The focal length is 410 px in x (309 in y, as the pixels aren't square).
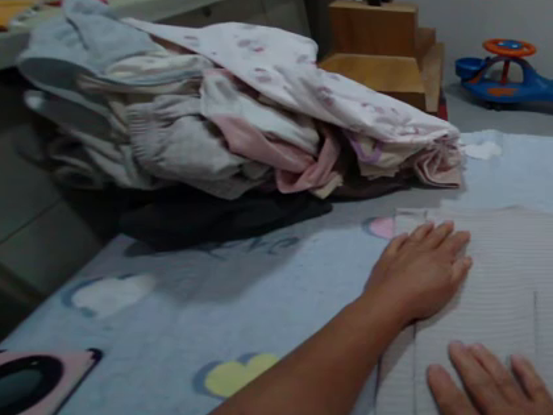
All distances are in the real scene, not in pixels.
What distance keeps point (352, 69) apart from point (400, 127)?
49.5cm

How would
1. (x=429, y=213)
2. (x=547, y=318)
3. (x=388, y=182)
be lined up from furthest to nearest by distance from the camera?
(x=388, y=182), (x=429, y=213), (x=547, y=318)

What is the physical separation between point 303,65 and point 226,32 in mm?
105

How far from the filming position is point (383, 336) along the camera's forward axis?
1.165ft

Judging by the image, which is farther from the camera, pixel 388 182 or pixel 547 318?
pixel 388 182

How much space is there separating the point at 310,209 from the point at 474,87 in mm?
1583

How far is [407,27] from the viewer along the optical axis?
0.855 meters

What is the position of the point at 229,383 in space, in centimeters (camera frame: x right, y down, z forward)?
(-3.0, 18.8, 40.6)

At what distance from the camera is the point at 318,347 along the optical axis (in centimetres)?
34.8

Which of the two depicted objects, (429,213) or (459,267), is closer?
(459,267)

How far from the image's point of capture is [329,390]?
32.1cm

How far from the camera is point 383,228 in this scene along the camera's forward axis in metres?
0.511

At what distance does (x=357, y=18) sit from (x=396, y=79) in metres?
0.218

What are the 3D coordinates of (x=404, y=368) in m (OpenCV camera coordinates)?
(0.100, 0.180, 0.351)

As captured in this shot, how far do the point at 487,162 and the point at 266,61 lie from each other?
14.03 inches

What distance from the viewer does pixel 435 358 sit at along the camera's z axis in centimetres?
34.5

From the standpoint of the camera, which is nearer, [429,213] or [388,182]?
[429,213]

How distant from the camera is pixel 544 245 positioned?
0.416m

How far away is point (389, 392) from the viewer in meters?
0.343

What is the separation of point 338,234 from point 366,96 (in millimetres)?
226

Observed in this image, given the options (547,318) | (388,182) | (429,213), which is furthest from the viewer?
(388,182)

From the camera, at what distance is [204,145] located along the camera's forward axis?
424mm

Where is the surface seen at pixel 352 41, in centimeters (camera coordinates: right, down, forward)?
(14.3, -48.4, 90.3)
